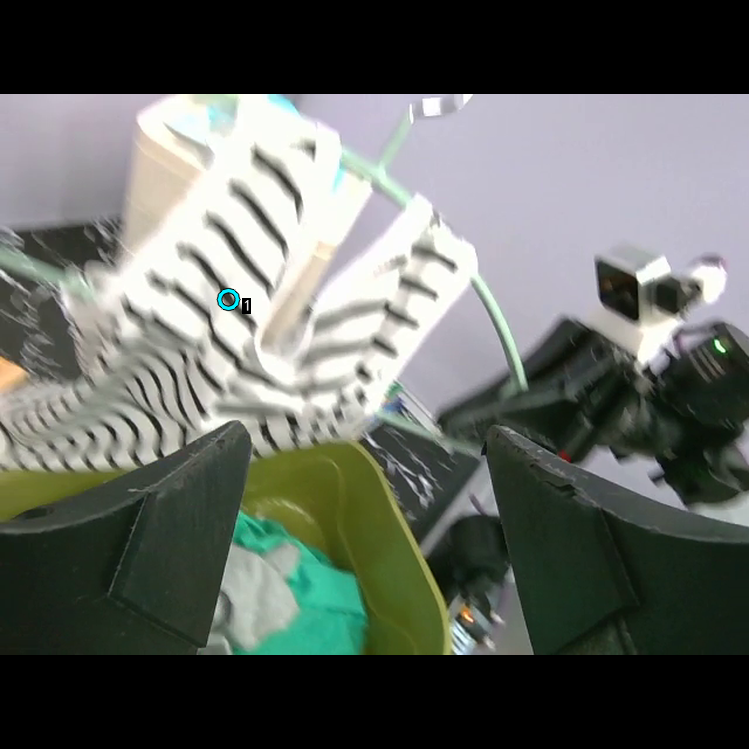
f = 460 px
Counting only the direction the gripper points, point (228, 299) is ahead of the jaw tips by 7.2 centimetres.
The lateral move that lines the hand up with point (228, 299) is 6.3 centimetres to the left.
